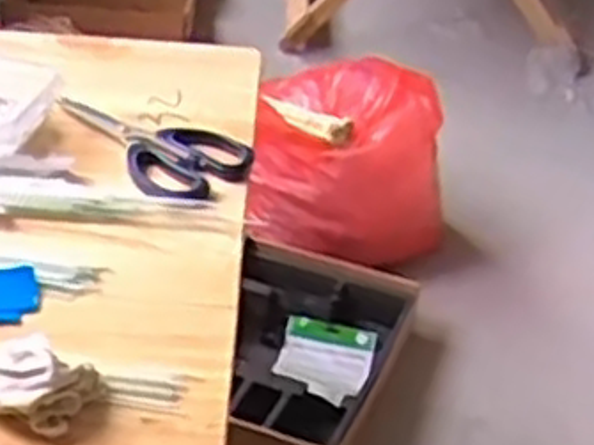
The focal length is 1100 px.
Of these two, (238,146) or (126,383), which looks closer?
(126,383)

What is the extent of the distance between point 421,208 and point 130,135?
0.727 meters

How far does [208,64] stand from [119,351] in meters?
0.378

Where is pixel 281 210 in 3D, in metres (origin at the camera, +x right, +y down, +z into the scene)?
(-0.023, -0.017, 1.514)

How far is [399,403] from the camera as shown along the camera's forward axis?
4.378ft

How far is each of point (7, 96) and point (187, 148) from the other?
0.536 ft

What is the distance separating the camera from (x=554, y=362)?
1.559m

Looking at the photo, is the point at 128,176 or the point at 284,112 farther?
the point at 284,112

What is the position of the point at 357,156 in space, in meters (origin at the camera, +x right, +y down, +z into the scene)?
(0.076, -0.084, 1.447)

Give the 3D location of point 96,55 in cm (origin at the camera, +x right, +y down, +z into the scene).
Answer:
(-17.9, -14.9, 98.1)

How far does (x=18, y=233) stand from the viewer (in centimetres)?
78.5

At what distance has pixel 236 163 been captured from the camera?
882mm

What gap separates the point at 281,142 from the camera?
149.1 centimetres

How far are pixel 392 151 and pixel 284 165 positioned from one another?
0.144 metres

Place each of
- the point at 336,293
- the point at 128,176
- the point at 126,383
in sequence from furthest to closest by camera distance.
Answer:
the point at 336,293, the point at 128,176, the point at 126,383

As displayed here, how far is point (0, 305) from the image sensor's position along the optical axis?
71.4 centimetres

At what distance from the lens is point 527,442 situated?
138.4cm

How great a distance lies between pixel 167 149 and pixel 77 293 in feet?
0.587

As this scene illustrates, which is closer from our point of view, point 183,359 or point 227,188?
point 183,359

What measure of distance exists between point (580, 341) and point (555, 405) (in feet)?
0.486

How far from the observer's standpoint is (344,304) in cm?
147.5

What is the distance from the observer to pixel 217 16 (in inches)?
87.22

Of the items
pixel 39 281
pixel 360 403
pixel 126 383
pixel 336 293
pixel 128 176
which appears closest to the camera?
pixel 126 383
